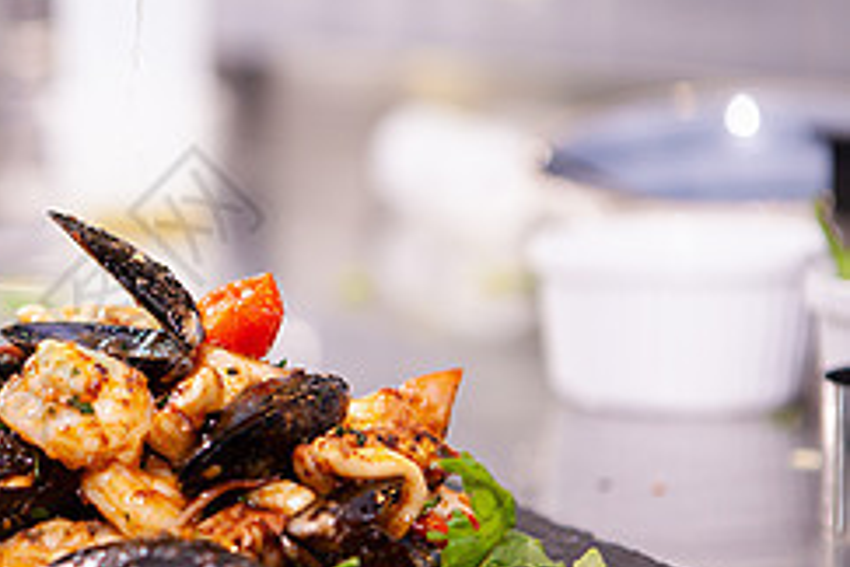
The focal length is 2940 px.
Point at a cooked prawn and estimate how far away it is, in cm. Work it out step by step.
Pixel: (78, 404)
Opposite edges: (5, 386), (148, 425)
Size in the image = √((148 − 5)² + (425 − 386)²) = 148 px
Actual size ≈ 3.8 cm
Depth = focal length × actual size ÷ size in the image = 2940 × 3.8 ÷ 148 = 75.5 cm
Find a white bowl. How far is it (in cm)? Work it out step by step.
Pixel: (676, 309)
Opposite edges: (540, 313), (802, 306)
Size in the image = √((802 − 540)² + (313 − 306)²) = 262 px
Actual size ≈ 9.9 cm
Depth = focal length × actual size ÷ size in the image = 2940 × 9.9 ÷ 262 = 111.1 cm
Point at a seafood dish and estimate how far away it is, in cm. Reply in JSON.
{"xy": [99, 481], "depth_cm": 75.4}
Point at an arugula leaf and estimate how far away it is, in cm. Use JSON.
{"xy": [470, 533], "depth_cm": 78.0}
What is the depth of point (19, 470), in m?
0.758
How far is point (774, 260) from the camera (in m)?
1.077
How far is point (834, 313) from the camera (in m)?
0.990
